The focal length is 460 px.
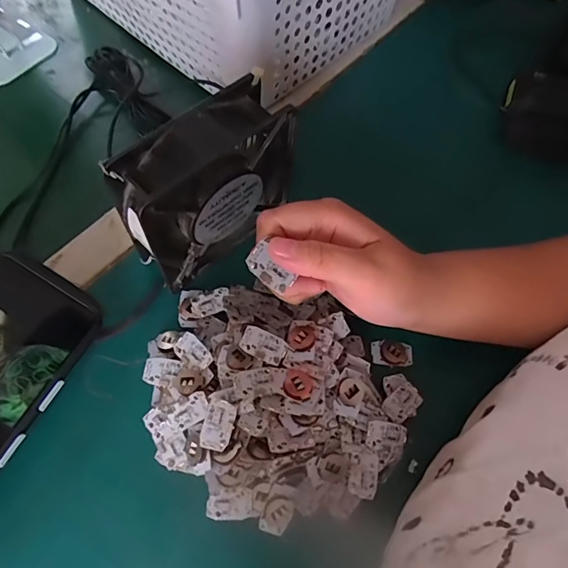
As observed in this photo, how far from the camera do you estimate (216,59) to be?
386 mm

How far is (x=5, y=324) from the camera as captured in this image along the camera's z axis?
29.0 cm

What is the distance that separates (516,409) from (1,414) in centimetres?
30.1

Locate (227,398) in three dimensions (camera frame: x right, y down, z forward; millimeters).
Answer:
(-37, 74, 299)

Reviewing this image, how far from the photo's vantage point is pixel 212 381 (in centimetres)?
31.1

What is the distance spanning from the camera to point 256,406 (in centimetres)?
29.6

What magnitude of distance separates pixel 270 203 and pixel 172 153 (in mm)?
117

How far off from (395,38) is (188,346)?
38.0 centimetres

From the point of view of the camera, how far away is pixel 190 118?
10.71 inches

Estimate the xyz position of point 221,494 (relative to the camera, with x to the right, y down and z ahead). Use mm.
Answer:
(-39, 133, 293)

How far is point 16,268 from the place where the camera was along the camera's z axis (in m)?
0.296

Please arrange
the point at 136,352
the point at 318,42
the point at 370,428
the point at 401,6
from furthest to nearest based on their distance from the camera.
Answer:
the point at 401,6, the point at 318,42, the point at 136,352, the point at 370,428

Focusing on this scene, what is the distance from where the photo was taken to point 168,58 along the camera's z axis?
17.82 inches

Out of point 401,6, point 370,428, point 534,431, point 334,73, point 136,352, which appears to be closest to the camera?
point 534,431

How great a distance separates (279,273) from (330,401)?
10.4 centimetres

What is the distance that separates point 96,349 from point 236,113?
0.629ft

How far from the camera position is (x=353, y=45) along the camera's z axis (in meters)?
0.466

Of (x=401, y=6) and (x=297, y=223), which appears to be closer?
(x=297, y=223)

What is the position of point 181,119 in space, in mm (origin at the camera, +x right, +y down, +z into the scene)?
(-60, -96, 270)

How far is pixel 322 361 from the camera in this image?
30.3 cm

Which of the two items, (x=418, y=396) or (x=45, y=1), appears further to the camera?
(x=45, y=1)

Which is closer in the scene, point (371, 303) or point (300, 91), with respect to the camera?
point (371, 303)

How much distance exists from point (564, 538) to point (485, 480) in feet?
0.189
